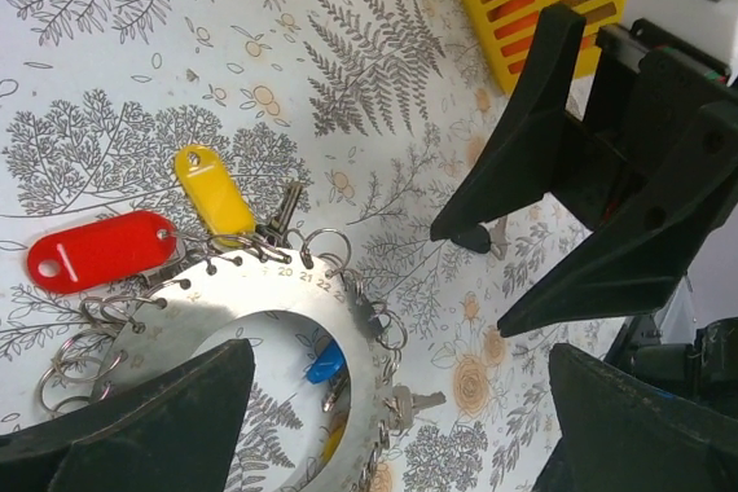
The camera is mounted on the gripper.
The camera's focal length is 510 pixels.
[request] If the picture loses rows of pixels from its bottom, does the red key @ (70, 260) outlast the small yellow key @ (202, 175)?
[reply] No.
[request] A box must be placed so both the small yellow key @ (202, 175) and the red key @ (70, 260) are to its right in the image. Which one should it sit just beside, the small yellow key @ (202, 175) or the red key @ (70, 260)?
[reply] The red key.
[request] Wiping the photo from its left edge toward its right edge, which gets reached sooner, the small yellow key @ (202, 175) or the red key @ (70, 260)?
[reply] The red key.
